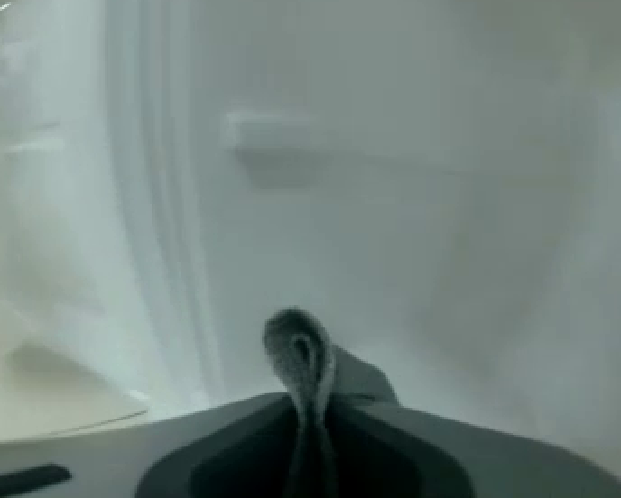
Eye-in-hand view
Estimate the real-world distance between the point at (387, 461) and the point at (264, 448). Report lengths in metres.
Roughly 0.038 m in a straight line.
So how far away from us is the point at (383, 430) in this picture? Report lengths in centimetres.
About 6.8 cm from the camera.
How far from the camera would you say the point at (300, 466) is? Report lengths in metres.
I'd estimate 0.086 m.
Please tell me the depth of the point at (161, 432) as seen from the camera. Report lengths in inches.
The camera is 2.4 in from the point at (161, 432).
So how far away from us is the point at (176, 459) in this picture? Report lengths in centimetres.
Close to 5.1 cm.
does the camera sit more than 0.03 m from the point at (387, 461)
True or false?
true
